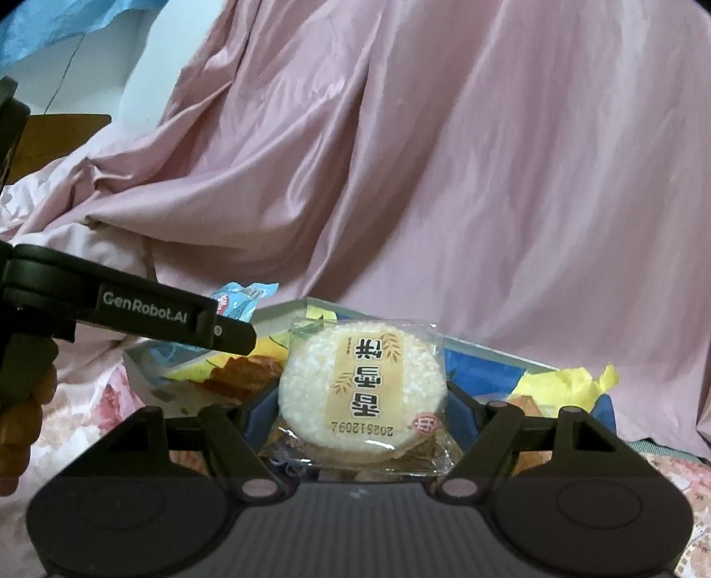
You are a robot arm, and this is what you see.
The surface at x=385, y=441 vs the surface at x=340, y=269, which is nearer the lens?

surface at x=385, y=441

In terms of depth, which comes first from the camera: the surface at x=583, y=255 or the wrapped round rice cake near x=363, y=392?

wrapped round rice cake near x=363, y=392

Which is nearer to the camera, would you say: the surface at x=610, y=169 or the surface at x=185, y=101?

surface at x=610, y=169

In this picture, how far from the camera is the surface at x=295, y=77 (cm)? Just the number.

40.8

